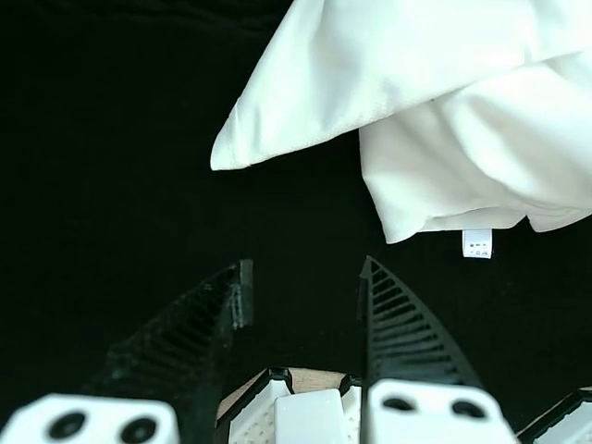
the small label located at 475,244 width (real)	17 mm
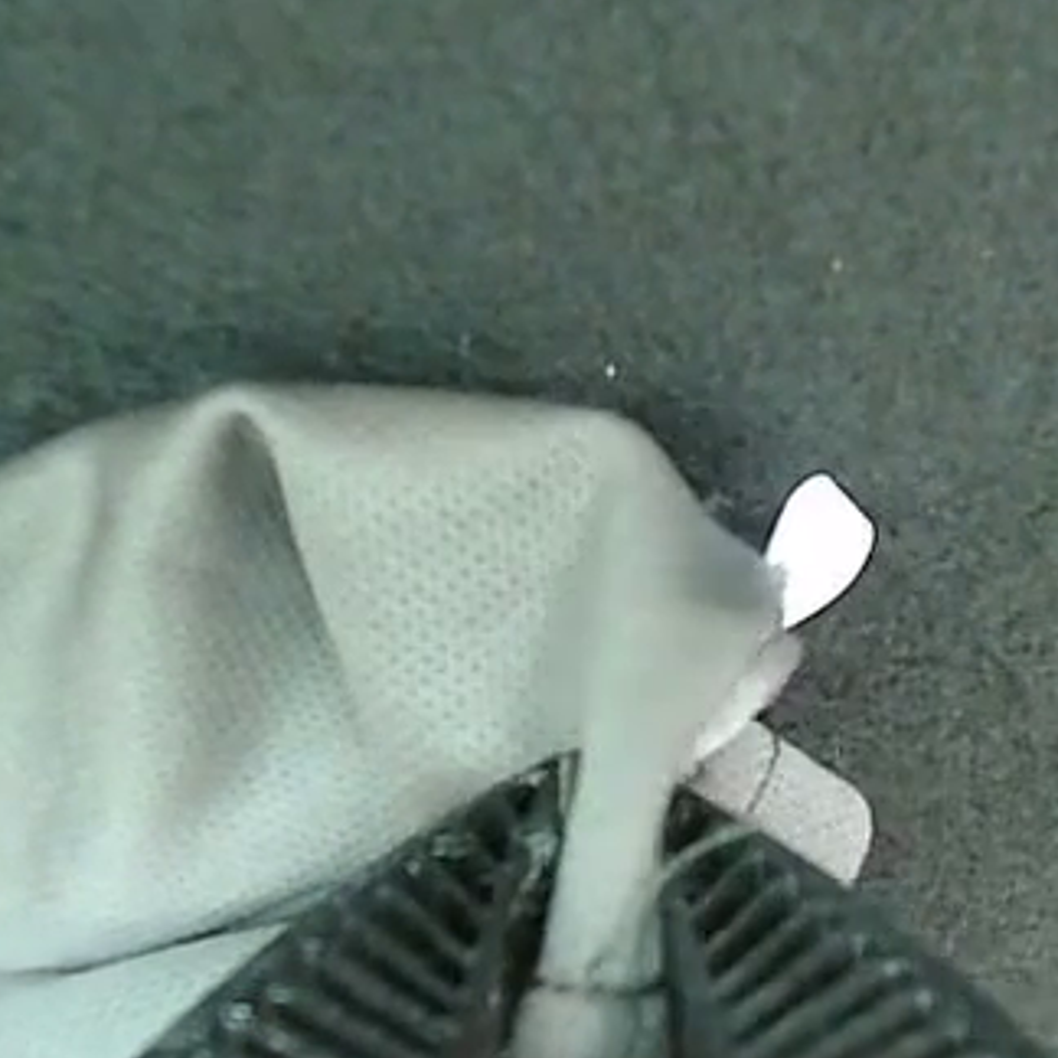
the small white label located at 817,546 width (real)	11 mm
